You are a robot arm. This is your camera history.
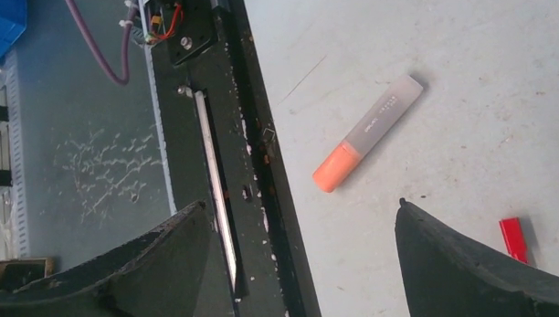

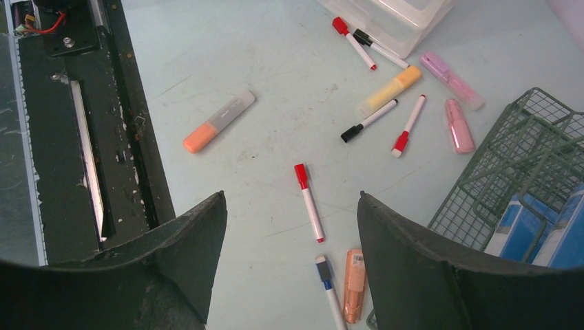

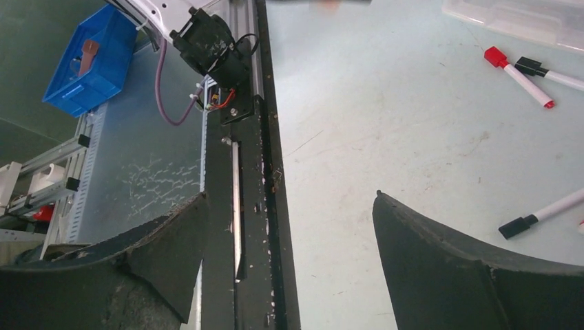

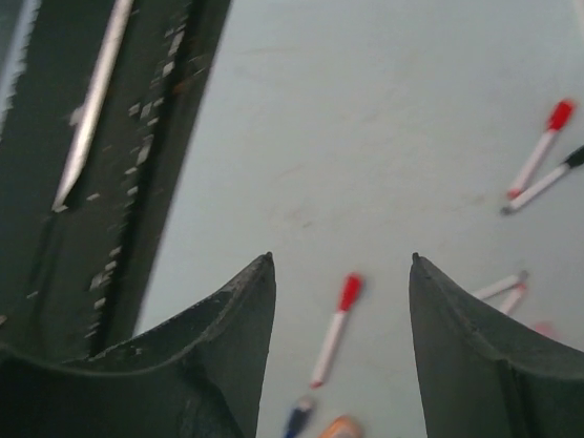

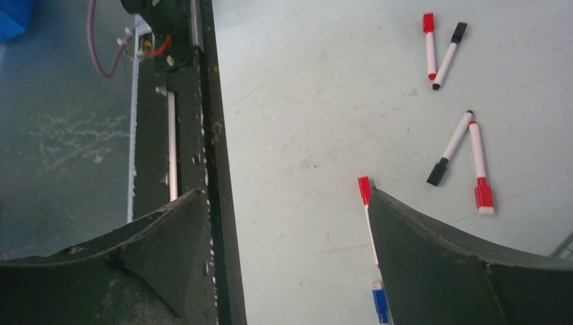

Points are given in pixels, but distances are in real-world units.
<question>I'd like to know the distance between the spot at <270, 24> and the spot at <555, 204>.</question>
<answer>454 mm</answer>
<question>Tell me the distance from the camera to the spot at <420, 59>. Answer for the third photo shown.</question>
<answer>427 mm</answer>
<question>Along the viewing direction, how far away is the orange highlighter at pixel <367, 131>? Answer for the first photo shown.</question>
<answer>319 mm</answer>
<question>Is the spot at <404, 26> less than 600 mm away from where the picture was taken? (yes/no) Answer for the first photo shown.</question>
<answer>yes</answer>
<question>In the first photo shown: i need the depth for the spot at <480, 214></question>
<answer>277 mm</answer>
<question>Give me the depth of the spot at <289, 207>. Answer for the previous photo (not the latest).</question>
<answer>409 mm</answer>
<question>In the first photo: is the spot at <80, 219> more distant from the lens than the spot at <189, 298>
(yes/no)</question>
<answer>yes</answer>
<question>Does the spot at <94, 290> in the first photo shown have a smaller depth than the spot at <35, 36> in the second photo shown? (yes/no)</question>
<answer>yes</answer>
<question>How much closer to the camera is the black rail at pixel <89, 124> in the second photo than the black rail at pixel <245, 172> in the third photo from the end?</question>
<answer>88 mm</answer>
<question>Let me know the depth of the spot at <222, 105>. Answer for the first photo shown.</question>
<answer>436 mm</answer>
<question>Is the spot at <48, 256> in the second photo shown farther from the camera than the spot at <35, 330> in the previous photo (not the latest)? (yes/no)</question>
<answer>no</answer>
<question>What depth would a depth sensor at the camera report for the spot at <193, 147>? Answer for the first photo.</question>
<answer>451 mm</answer>
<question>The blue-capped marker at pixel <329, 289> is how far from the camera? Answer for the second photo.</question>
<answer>358 mm</answer>
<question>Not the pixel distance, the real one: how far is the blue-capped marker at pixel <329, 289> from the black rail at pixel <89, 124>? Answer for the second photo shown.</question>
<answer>386 mm</answer>
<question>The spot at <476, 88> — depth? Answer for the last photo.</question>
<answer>365 mm</answer>
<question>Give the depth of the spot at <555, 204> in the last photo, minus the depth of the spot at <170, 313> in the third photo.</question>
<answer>204 mm</answer>
